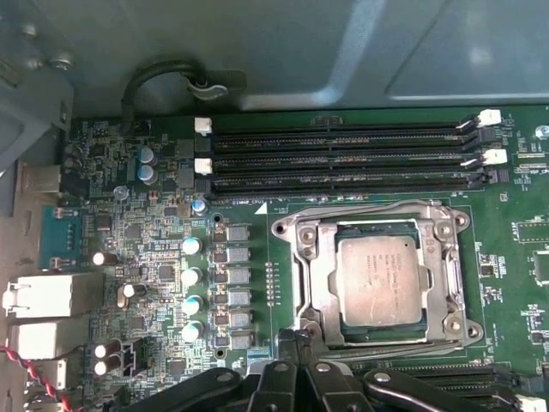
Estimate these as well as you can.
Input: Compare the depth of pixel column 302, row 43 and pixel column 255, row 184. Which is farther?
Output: pixel column 255, row 184
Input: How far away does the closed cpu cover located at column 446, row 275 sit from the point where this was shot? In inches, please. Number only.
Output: 6.6
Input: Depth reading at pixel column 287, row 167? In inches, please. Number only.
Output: 7.0
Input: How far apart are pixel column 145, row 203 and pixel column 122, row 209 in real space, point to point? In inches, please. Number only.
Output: 0.5
